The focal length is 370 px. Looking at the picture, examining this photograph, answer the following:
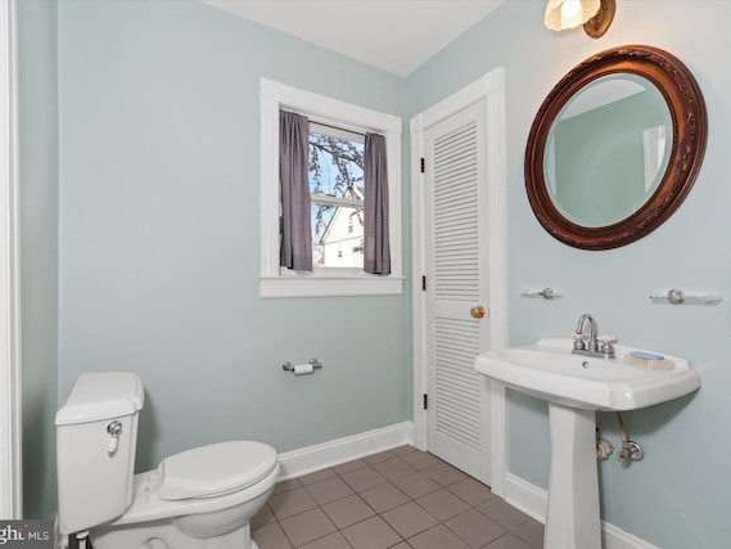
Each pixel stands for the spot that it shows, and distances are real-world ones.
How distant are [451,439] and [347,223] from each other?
1.53m

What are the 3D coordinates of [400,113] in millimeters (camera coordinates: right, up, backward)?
(253, 1147, -2667)

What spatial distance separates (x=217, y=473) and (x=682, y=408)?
5.68 feet

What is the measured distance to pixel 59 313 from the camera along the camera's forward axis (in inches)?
65.6

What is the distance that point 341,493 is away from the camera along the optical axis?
80.2 inches

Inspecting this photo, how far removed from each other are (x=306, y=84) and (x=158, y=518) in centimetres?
227

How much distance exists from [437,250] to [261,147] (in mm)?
1224

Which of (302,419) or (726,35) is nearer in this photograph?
(726,35)

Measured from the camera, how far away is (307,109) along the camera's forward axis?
229 centimetres

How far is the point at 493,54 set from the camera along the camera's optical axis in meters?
2.02

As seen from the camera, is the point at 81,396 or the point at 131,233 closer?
the point at 81,396

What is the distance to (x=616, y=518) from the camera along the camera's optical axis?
1.51m

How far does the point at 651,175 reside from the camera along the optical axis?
1389 millimetres

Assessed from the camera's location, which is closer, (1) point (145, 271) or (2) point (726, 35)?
(2) point (726, 35)

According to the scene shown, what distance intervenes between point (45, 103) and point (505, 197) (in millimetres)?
2032

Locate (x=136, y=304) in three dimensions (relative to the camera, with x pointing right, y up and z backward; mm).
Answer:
(-1095, -142, -1834)

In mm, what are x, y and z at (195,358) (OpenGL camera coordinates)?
(-875, -433, -1969)

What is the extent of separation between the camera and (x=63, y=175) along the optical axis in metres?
1.69

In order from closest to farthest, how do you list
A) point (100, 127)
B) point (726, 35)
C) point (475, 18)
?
1. point (726, 35)
2. point (100, 127)
3. point (475, 18)

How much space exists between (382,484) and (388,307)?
1065 millimetres

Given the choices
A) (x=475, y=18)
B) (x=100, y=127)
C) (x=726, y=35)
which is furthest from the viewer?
(x=475, y=18)

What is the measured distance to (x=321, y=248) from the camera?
2.45 metres

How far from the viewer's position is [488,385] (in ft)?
6.74
